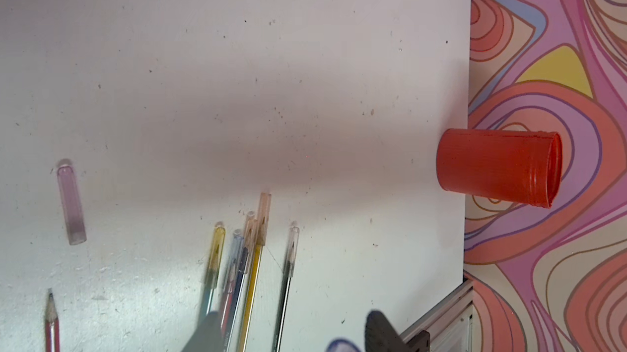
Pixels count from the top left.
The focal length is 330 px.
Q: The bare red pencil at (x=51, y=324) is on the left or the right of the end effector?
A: Left.
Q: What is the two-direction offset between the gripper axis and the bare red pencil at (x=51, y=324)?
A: Left: 0.154 metres; down: 0.104 metres.
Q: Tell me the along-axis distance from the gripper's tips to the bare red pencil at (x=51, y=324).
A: About 0.077 metres.
